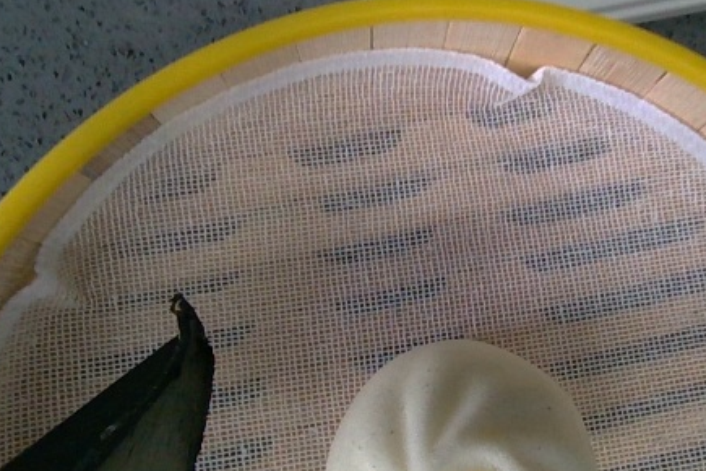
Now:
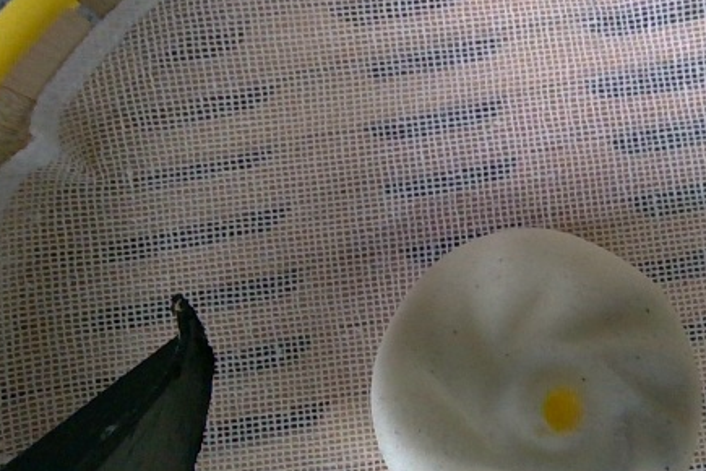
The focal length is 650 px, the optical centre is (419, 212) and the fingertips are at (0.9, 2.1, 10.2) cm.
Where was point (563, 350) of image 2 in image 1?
[479, 444]
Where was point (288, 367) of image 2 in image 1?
[252, 466]
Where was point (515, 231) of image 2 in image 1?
[442, 342]
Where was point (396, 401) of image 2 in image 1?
out of view
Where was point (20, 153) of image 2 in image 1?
[25, 288]
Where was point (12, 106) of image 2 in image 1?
[21, 250]
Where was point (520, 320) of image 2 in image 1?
[444, 421]
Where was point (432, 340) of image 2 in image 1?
[373, 439]
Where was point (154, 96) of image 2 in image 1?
[139, 232]
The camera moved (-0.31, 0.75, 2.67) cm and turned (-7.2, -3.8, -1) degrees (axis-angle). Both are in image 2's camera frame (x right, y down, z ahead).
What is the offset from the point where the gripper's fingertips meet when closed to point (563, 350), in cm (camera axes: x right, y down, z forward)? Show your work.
In image 1: (479, 444)
Lens distortion: small
Without the rotation = (479, 444) rotated by (7.2, 3.8, 1) degrees = (517, 358)
Parallax in x = 517 − 563 = -46 px
Pixels from centre = 517 − 419 = 98 px
Depth = (focal length × move right − pixels from centre × move ahead) ÷ parallax = (650 × (-0.31) − 98 × 2.67) ÷ (-46) = (-201.5 − 261.66) ÷ (-46) = -463.16 ÷ (-46) = 10.1 cm
Right of the camera = (x − centre x) × depth ÷ focal length = (563 − 419) × 10.1 ÷ 650 = 2.2 cm
Down from the camera = (y − centre y) × depth ÷ focal length = (350 − 212) × 10.1 ÷ 650 = 2.1 cm
From the fingertips = (right, down, depth) − fingertips = (2.2, 2.1, 10.1) − (0.9, 2.1, 10.2) = (1.3, 0.0, -0.1) cm
Would the fingertips close on that exact spot? yes
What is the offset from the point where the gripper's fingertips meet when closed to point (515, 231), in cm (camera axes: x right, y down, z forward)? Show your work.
In image 1: (442, 342)
Lens distortion: small
Without the rotation = (442, 342) rotated by (7.2, 3.8, 1) degrees = (483, 260)
Parallax in x = 483 − 515 = -32 px
Pixels from centre = 483 − 419 = 64 px
Depth = (focal length × move right − pixels from centre × move ahead) ÷ parallax = (650 × (-0.31) − 64 × 2.67) ÷ (-32) = (-201.5 − 170.88) ÷ (-32) = -372.38 ÷ (-32) = 11.6 cm
Right of the camera = (x − centre x) × depth ÷ focal length = (515 − 419) × 11.6 ÷ 650 = 1.7 cm
Down from the camera = (y − centre y) × depth ÷ focal length = (231 − 212) × 11.6 ÷ 650 = 0.3 cm
From the fingertips = (right, down, depth) − fingertips = (1.7, 0.3, 11.6) − (0.9, 2.1, 10.2) = (0.8, -1.8, 1.4) cm
Would the fingertips close on that exact spot? no
